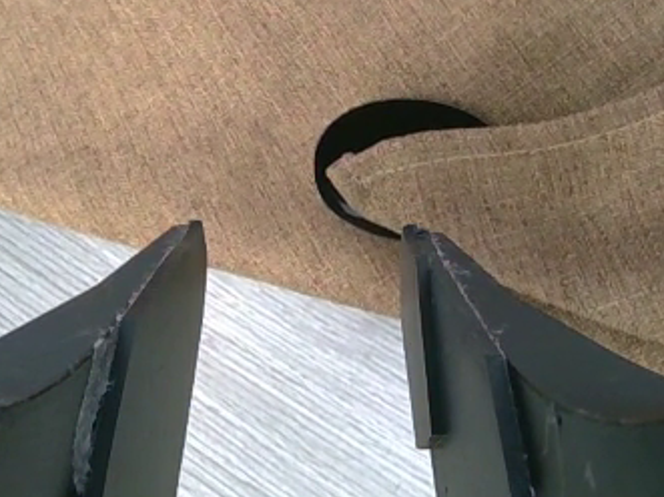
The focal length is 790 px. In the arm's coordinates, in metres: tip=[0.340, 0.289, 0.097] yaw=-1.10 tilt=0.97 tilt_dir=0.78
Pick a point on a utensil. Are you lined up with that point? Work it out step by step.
Utensil: pixel (400, 117)
Spot straight below the gripper: (396, 233)
Gap right in the picture ≈ -0.001 m
Gap up in the picture ≈ 0.030 m
Picture right, in the arm's axes = (cos(yaw), sin(yaw)) = (cos(-1.10), sin(-1.10)) = (0.454, -0.891)
Picture up, in the arm's axes = (-sin(yaw), cos(yaw)) = (0.891, 0.454)
Move = gap right × picture right + gap up × picture up = -0.001 × (0.454, -0.891) + 0.030 × (0.891, 0.454) = (0.026, 0.015) m
New position = tip + move = (0.340, 0.289) + (0.026, 0.015) = (0.366, 0.304) m
Distance to move = √(0.026² + 0.015²) = 0.030 m
Lined up (within 0.02 m)? 0.030 ≥ 0.02, so no
